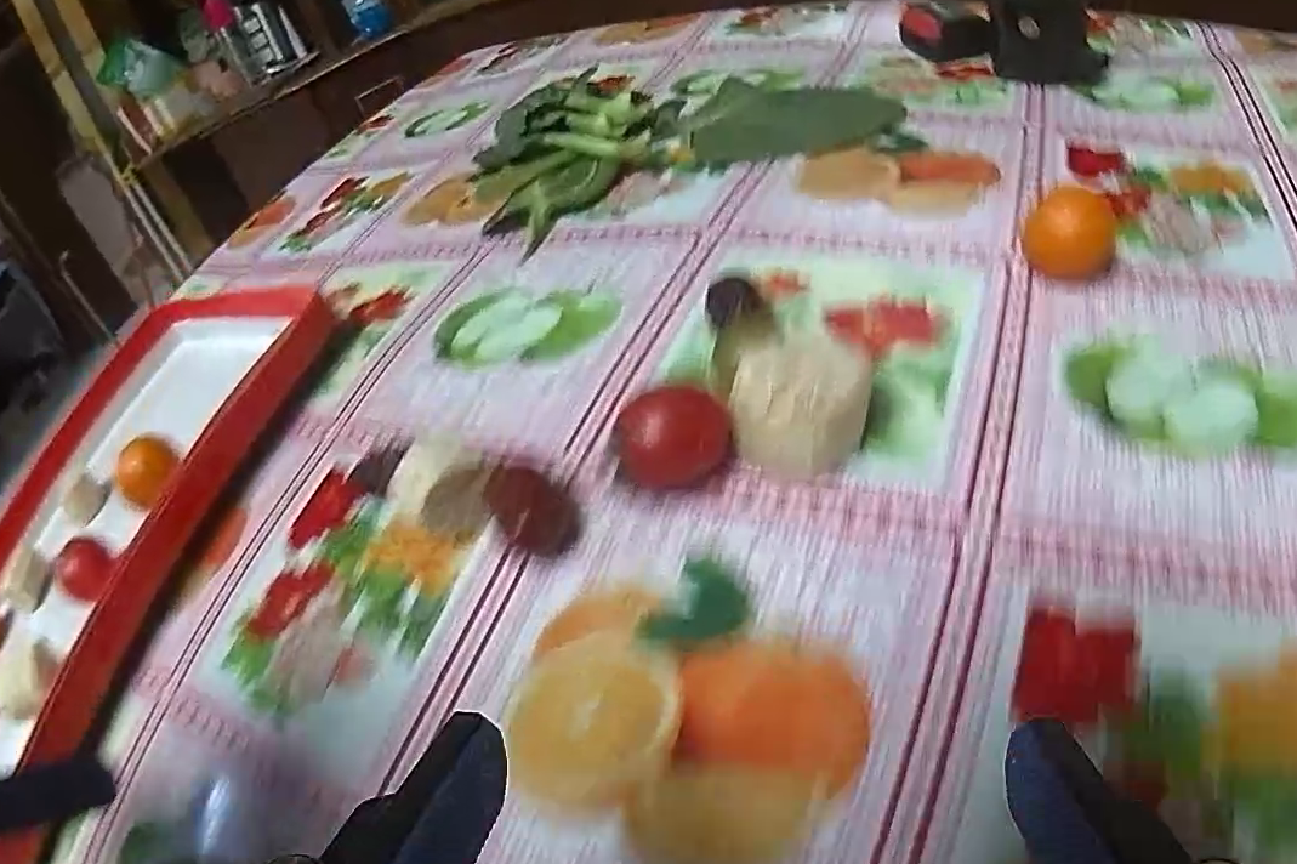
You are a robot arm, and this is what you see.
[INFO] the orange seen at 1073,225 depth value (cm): 21.2
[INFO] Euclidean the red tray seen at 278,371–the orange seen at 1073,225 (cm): 31.1
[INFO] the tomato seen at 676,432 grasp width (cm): 3.0
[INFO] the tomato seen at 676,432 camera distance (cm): 18.9
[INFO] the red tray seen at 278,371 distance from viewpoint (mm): 267
